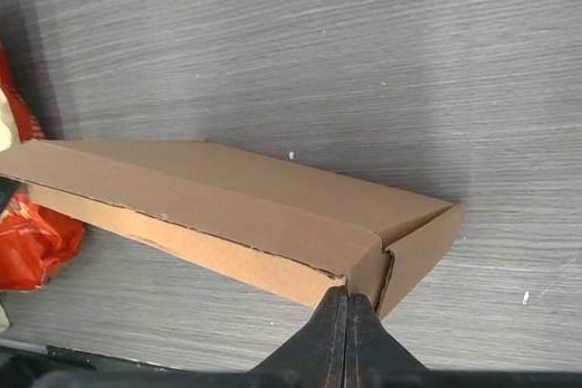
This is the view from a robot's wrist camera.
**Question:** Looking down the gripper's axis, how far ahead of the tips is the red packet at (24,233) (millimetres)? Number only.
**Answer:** 168

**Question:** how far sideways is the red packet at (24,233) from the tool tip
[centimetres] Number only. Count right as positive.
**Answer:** -28.5

